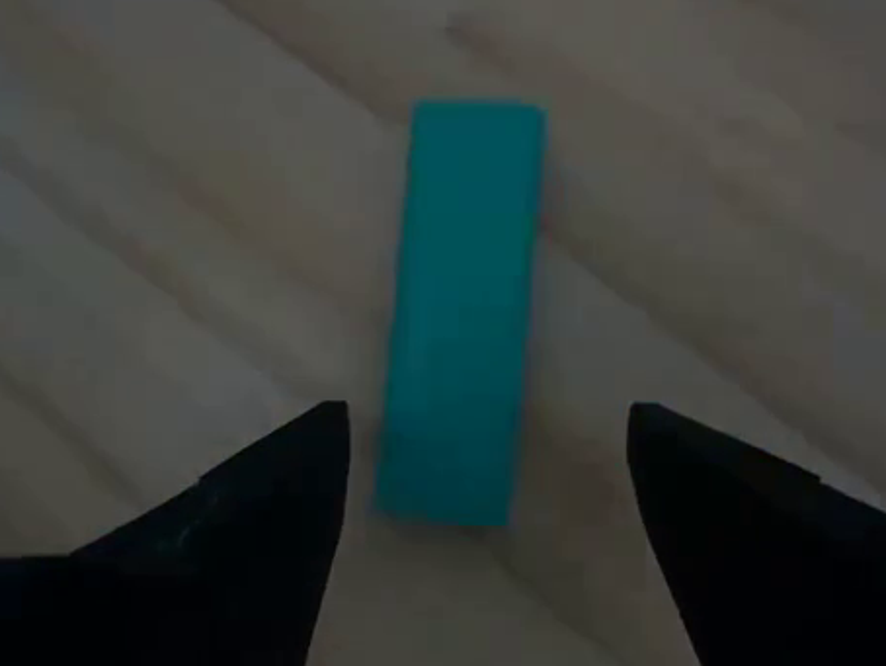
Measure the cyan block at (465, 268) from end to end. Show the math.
Physical span ≈ 7.9 cm
Edges: (441, 523), (482, 101)
Apparent span = √((482 - 441)² + (523 - 101)²) = 424 px
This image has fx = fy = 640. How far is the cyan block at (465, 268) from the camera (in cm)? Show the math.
Distance = focal length × physical span / apparent span = 640 × 7.9 / 424 = 11.9 cm
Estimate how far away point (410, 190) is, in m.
0.121
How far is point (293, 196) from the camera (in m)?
0.137
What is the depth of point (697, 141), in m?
0.130
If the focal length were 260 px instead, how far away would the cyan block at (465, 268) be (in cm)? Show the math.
Distance = focal length × physical span / apparent span = 260 × 7.9 / 424 = 4.8 cm
